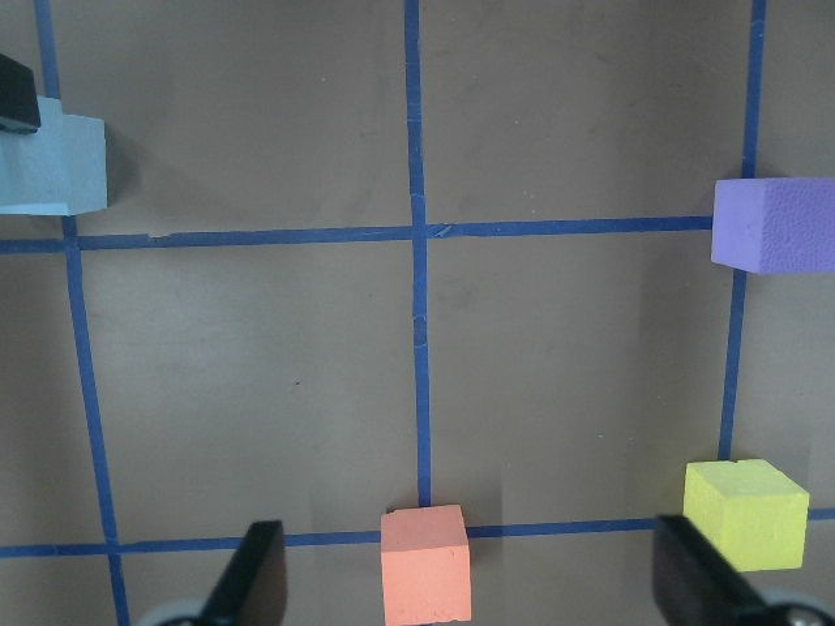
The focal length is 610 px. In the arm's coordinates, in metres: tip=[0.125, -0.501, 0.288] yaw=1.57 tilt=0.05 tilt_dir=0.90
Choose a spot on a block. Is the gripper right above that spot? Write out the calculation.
Block: pixel (424, 548)
Going straight down, the gripper lands at: (423, 340)
Offset right in the picture ≈ -0.004 m
Offset up in the picture ≈ -0.136 m
Picture right, in the arm's axes = (cos(yaw), sin(yaw)) = (cos(1.57), sin(1.57)) = (0.001, 1.000)
Picture up, in the arm's axes = (-sin(yaw), cos(yaw)) = (-1.000, 0.001)
Move = offset right · picture right + offset up · picture up = -0.004 · (0.001, 1.000) + (-0.136) · (-1.000, 0.001) = (0.136, -0.004) m
New position = tip + move = (0.125, -0.501) + (0.136, -0.004) = (0.261, -0.505) m
Distance to move = √(0.136² + (-0.004)²) = 0.136 m
Lined up (within 0.02 m)? 0.136 ≥ 0.02, so no
